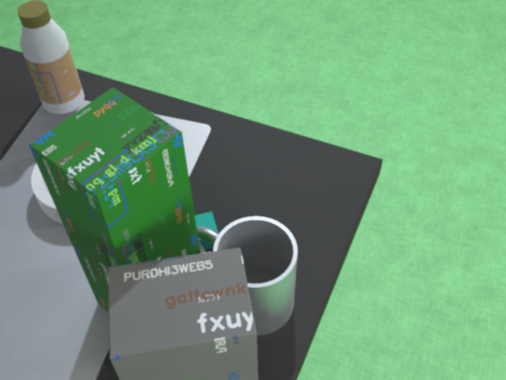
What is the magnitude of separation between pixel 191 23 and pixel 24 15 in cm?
132.4

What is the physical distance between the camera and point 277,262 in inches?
21.57

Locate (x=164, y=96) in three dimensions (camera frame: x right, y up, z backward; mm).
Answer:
(-104, 109, -725)

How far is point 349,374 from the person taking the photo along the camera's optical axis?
1.189 meters

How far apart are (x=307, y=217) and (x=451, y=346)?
75.2 centimetres

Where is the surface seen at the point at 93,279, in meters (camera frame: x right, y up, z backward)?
(-0.130, -0.073, -0.504)

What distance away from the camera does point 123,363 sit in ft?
1.177

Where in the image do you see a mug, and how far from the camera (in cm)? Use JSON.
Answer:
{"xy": [262, 266], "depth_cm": 56.4}

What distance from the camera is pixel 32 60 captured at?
0.648 metres

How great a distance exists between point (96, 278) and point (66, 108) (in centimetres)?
27.9

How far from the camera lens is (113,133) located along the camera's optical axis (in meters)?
0.396

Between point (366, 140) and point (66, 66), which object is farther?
point (366, 140)

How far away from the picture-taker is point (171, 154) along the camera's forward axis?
400 millimetres

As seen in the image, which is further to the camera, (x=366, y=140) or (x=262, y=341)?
(x=366, y=140)

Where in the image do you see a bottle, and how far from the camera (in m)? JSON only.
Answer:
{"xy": [49, 59], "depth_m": 0.648}

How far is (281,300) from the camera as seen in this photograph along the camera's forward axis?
1.635ft

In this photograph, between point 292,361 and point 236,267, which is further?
point 292,361

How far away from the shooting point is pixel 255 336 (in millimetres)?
360

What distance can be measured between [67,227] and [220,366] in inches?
6.26
